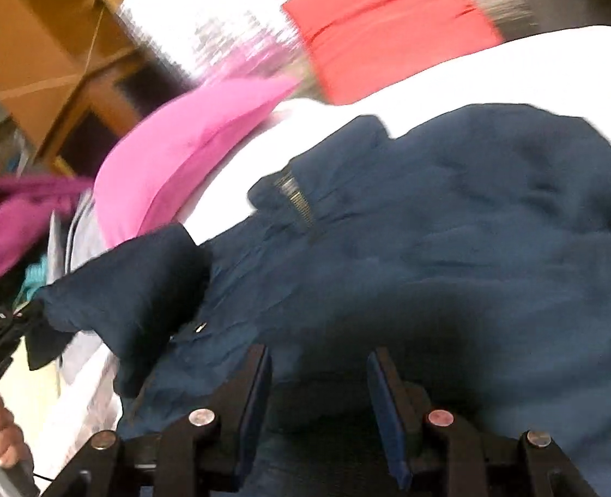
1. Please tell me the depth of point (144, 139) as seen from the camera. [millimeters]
486 millimeters.
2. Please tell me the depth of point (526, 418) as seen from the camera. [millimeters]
104 millimeters.
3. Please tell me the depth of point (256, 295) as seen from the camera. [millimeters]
287 millimeters.
